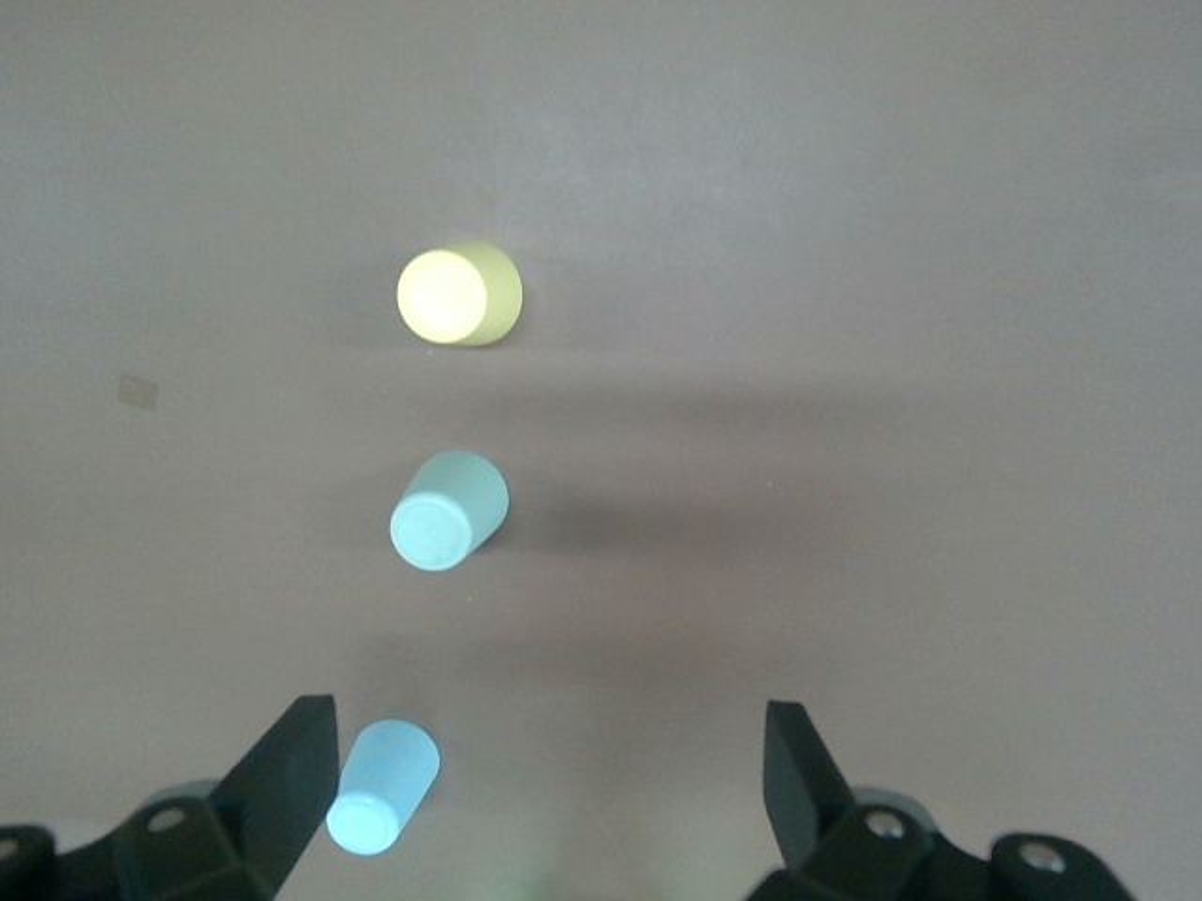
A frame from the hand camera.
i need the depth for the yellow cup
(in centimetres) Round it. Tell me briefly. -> 45 cm.
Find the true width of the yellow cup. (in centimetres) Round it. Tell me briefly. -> 6 cm wide.
